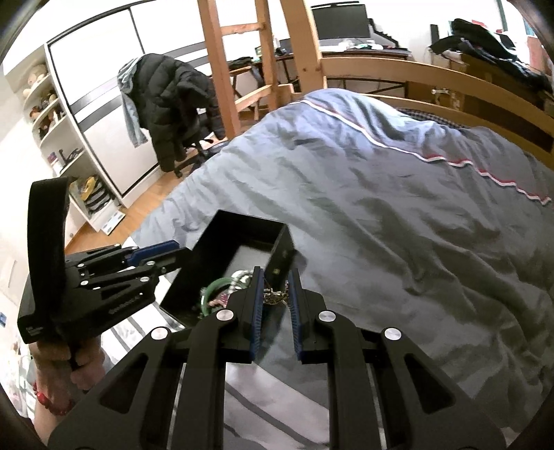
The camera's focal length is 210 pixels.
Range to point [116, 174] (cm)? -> 151.9 cm
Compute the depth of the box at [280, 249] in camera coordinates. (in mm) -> 271 mm
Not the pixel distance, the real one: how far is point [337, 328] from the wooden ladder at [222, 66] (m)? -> 0.662 m
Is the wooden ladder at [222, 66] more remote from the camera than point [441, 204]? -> Yes
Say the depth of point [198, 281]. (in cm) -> 29.8 cm
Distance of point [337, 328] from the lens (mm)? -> 67 mm
